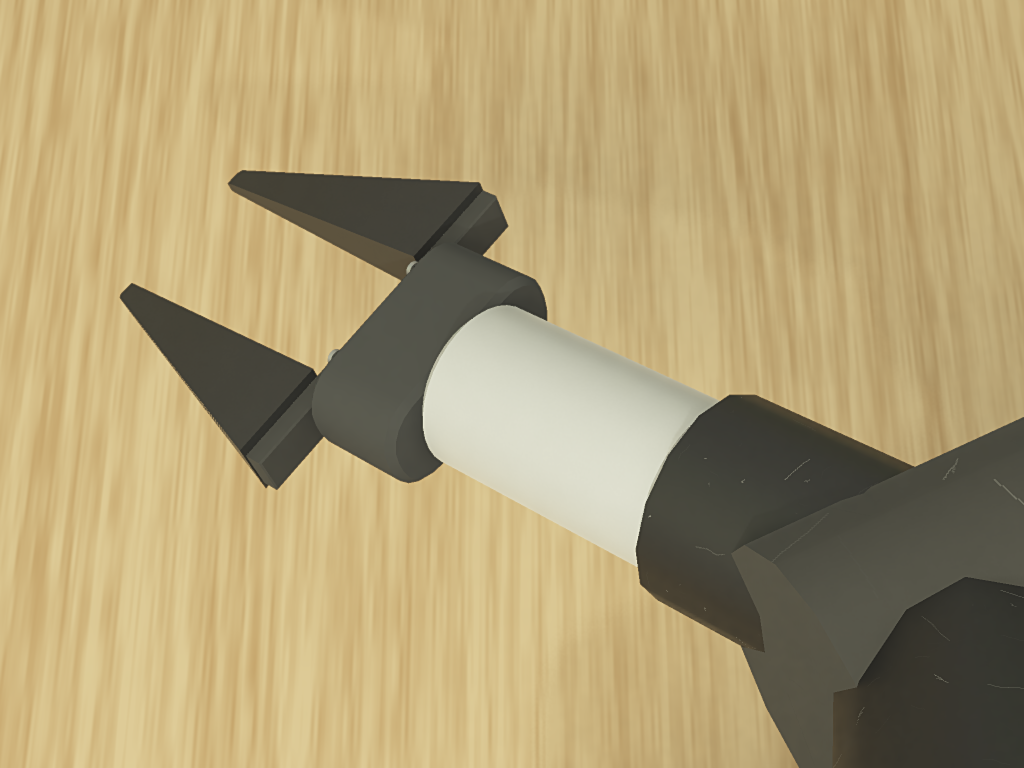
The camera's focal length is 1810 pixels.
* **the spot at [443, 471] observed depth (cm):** 65.9
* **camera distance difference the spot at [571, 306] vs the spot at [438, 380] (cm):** 22.5
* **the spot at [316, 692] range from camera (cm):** 62.2
